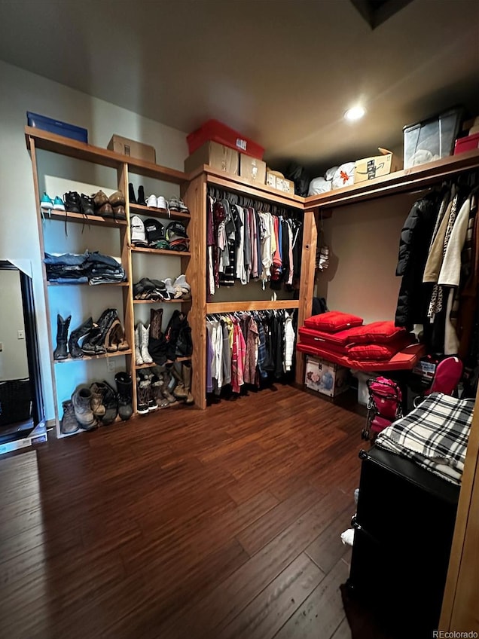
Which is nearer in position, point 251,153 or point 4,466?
point 4,466

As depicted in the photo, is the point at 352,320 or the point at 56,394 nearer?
the point at 56,394

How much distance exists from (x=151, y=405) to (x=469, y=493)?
2.33 meters

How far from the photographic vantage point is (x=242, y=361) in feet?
8.94

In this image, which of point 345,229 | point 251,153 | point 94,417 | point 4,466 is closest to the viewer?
point 4,466

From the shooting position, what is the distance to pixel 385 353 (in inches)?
90.5

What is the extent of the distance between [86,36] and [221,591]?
3.01 metres

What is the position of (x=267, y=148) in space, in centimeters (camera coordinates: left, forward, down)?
(-30, 274, -182)

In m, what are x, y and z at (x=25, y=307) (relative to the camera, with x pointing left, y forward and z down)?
(1.67, 2.02, -0.10)

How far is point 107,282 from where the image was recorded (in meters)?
2.10

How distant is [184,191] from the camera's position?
8.42 ft

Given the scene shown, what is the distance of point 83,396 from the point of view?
2.20m

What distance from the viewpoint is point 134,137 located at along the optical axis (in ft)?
7.69

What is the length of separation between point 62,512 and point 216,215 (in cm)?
238

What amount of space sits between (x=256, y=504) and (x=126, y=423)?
1.36 m

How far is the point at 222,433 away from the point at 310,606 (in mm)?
1226

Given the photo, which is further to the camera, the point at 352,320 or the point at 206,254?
the point at 352,320

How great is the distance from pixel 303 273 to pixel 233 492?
2323 mm

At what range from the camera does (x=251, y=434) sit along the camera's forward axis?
7.12ft

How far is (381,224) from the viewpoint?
9.42 feet

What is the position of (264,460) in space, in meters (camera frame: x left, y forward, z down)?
(-0.18, 1.87, 1.02)

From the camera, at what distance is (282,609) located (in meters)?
1.03

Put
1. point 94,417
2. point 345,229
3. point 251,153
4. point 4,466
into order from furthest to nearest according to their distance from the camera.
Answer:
point 345,229 > point 251,153 > point 94,417 > point 4,466
